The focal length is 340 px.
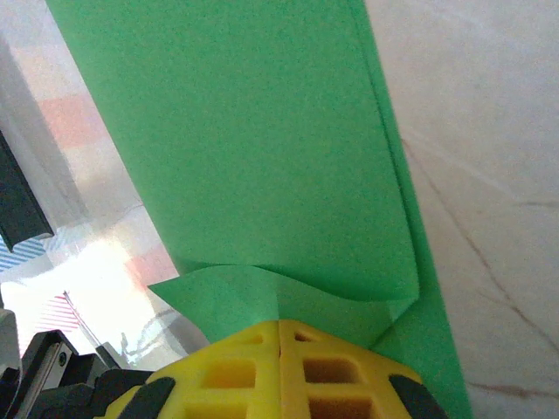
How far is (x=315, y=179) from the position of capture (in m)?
0.06

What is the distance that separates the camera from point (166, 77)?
8.4cm

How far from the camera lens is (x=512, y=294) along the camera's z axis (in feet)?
0.15

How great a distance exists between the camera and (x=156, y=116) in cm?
9.5

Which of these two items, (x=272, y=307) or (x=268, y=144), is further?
(x=272, y=307)

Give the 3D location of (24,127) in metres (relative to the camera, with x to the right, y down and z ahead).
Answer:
(-0.190, -0.063, 0.256)

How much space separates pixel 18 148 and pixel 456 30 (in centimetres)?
38.8

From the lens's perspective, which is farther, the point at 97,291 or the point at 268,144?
the point at 97,291

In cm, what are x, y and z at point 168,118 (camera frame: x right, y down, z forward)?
(-2.9, -2.5, 9.1)

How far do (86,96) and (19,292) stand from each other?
0.66 metres

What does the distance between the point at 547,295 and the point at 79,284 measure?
0.44 metres

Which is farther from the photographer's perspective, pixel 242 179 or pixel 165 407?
pixel 242 179

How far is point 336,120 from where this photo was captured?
0.05 m

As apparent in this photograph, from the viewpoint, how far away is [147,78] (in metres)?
0.09

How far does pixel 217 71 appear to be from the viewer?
0.07 metres

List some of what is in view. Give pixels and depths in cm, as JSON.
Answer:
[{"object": "paper", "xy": [253, 149], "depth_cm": 7.2}]

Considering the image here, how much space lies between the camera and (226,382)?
7.2 centimetres
